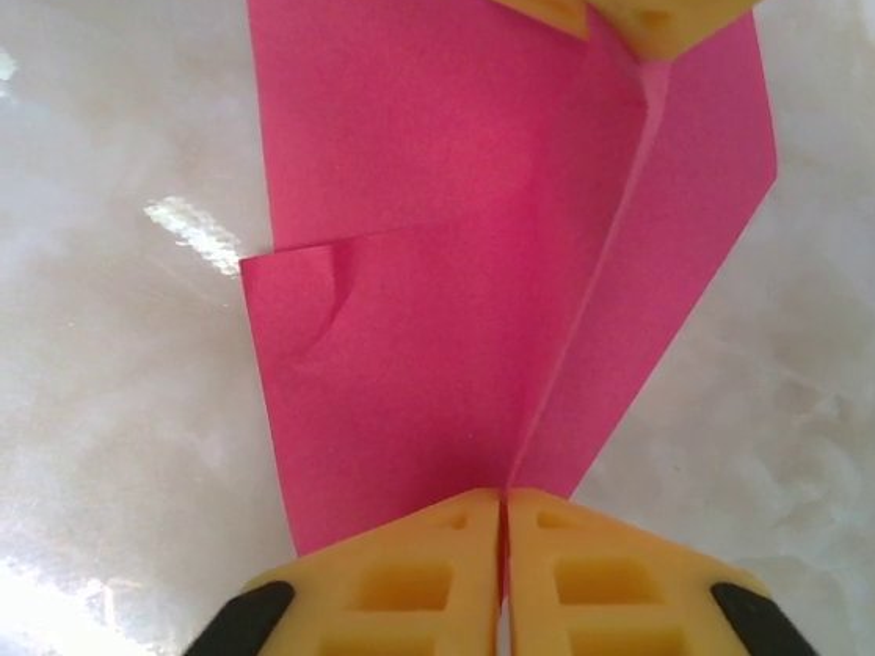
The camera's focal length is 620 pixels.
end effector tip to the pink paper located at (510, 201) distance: 0.051 m.
